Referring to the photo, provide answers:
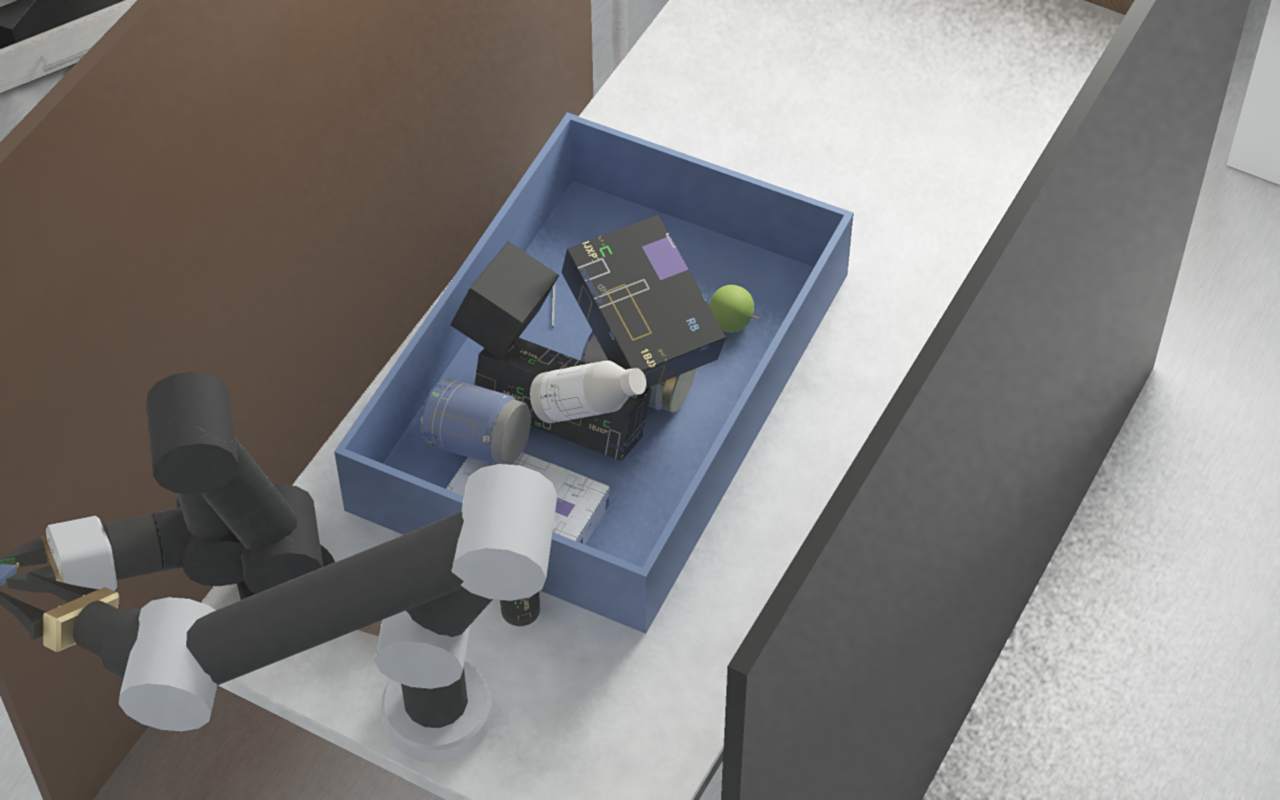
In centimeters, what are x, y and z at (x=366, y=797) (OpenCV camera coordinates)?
(-39.1, 56.8, 351.7)

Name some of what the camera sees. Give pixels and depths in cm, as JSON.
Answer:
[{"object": "bottle", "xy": [584, 391], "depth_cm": 283.7}, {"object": "box", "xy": [643, 302], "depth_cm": 292.4}]

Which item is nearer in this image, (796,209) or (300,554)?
(300,554)

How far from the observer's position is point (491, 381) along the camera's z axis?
297.7 cm

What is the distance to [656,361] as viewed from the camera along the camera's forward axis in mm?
2893

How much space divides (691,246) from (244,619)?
95.7 cm

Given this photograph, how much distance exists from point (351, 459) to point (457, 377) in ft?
0.857

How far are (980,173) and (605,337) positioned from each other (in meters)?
0.638

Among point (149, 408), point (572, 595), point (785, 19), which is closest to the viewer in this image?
point (149, 408)

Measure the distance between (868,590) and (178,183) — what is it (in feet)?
3.513

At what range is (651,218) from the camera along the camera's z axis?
297.4 centimetres

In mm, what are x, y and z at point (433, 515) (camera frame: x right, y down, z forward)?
(-239, 134, 2850)

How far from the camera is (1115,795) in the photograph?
351.5 cm

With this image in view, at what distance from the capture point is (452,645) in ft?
8.418

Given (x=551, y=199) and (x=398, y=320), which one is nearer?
(x=551, y=199)

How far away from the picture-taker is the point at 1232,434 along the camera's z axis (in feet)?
12.806

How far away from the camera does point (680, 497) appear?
2945 millimetres

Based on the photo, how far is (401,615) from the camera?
257.3 centimetres
